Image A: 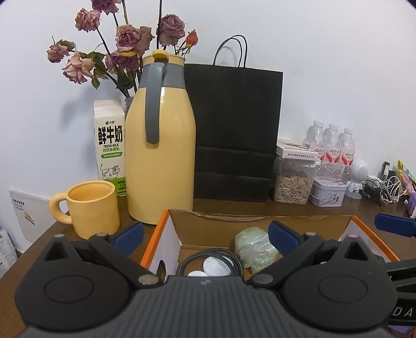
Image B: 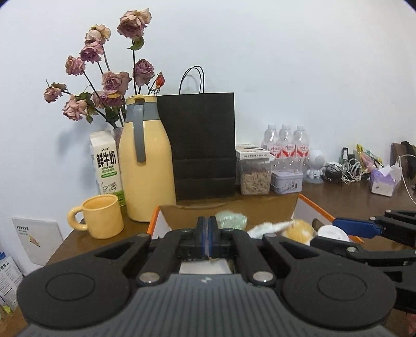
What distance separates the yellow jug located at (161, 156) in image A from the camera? Estimated at 31.6 centimetres.
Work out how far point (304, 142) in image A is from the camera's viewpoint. 55.4 centimetres.
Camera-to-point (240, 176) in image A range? It's about 47.3 centimetres away.
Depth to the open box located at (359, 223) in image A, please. I'd say 25.3 centimetres.
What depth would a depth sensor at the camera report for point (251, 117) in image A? About 43.8 centimetres.
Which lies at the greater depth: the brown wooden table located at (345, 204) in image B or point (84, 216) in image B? Farther: the brown wooden table located at (345, 204) in image B
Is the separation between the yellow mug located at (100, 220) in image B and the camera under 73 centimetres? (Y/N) Y
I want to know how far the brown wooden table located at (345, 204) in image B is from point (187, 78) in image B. Close to 67.7 centimetres.
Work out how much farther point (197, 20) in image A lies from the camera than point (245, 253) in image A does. Depth difference is 21.1 centimetres.
